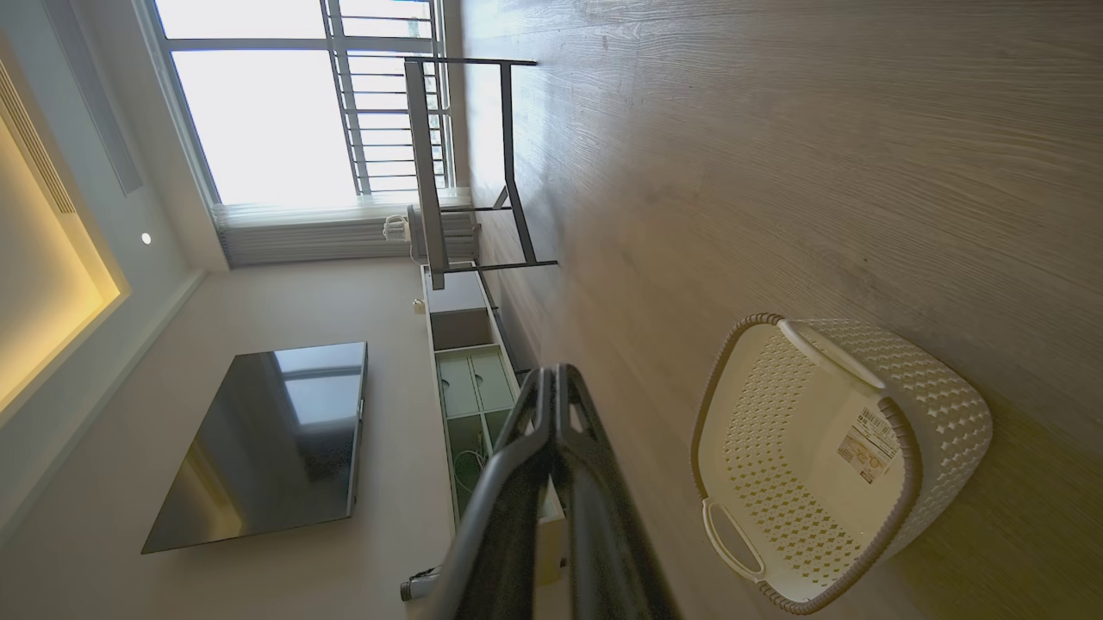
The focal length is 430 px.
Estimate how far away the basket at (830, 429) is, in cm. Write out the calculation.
Physical size ≈ 32.5 cm
Opposite edges: (726, 563), (901, 338)
Size in the image = √((901 − 726)² + (563 − 338)²) = 285 px
Distance = focal length × physical size / size in the image = 430 × 32.5 / 285 = 49.0 cm
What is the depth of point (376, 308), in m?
2.973
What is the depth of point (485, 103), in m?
2.533
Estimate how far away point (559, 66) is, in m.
1.365
